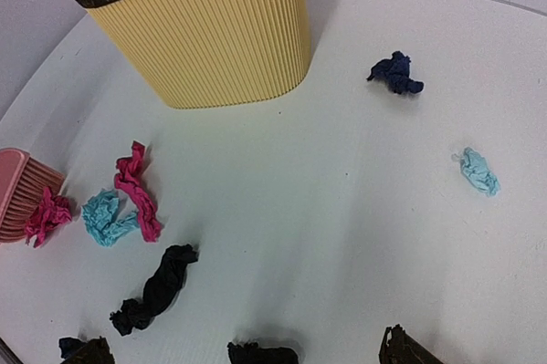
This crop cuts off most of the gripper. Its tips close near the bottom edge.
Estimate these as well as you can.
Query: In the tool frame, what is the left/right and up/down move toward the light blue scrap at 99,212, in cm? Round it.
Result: The gripper should go 15cm left and 6cm down.
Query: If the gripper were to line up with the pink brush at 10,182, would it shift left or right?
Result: Left, as far as I can tell.
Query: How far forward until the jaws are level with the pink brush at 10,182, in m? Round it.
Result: Estimated 0.22m.
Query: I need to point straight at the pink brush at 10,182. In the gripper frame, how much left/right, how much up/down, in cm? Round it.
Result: Move the gripper 28cm left and 3cm down.
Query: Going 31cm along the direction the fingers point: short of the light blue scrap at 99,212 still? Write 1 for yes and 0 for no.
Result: 0
